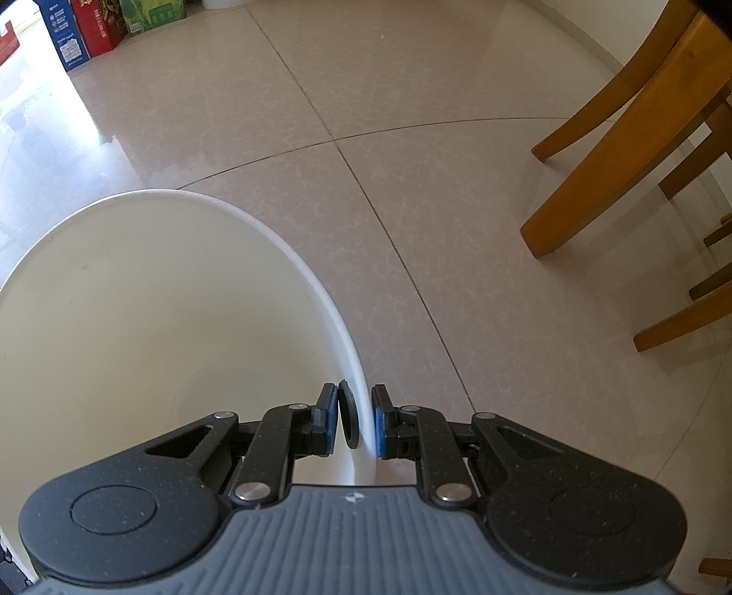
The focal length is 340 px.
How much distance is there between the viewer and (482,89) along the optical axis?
26.37 inches

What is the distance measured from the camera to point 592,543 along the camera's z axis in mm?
36

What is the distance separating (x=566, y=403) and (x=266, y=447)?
501 mm

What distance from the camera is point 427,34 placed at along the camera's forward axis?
74.5 cm

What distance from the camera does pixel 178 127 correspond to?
522 millimetres

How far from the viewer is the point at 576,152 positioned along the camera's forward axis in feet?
2.122

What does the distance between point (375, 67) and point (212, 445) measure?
825mm

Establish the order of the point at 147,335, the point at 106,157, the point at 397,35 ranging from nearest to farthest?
the point at 147,335
the point at 106,157
the point at 397,35

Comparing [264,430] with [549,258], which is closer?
[264,430]

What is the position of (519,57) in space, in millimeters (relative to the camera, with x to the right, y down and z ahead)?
(524, -821, 788)

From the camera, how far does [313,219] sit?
48.4 cm

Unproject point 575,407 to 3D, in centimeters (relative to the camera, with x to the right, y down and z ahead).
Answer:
(33.2, 14.4, 43.2)

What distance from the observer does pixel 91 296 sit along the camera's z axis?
0.156 metres

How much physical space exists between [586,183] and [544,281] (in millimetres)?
180

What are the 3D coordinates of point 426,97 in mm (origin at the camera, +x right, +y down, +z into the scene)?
(148, -458, 621)

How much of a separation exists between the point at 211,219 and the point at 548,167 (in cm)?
71.5

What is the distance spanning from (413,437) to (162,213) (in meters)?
0.146

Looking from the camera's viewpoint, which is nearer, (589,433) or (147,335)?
(147,335)

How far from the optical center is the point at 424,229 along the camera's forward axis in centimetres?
50.4

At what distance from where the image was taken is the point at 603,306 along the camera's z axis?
50.4cm

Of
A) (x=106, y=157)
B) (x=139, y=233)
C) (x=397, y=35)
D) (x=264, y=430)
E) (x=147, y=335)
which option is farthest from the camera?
(x=397, y=35)

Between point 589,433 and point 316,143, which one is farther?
point 316,143

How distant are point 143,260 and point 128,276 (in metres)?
0.016
